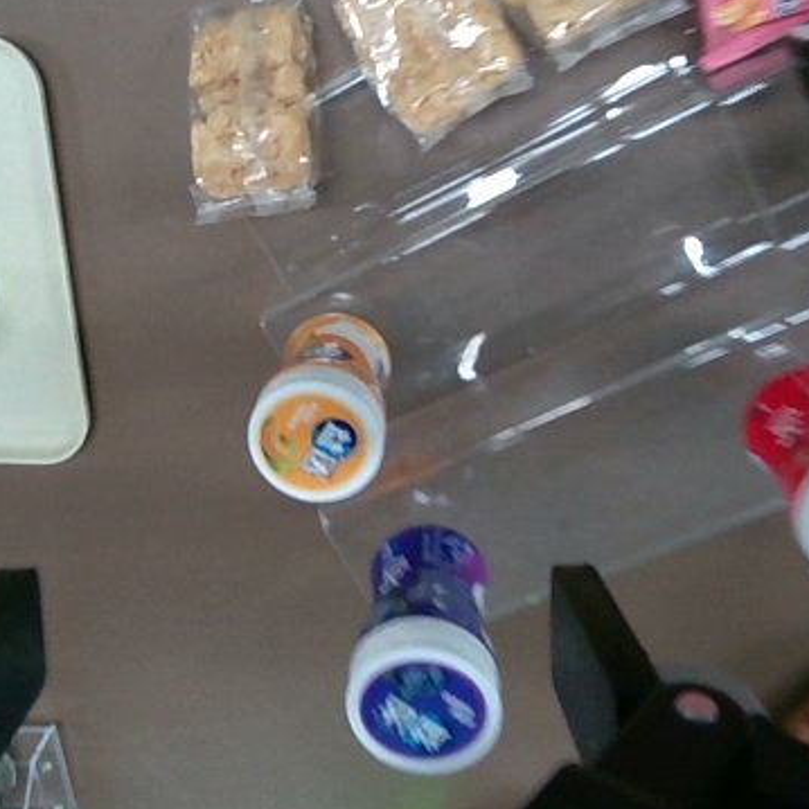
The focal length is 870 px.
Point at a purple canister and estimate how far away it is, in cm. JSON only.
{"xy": [422, 697], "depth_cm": 30.4}
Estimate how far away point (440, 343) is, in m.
0.509
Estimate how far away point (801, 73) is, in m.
0.351
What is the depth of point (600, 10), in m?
0.394
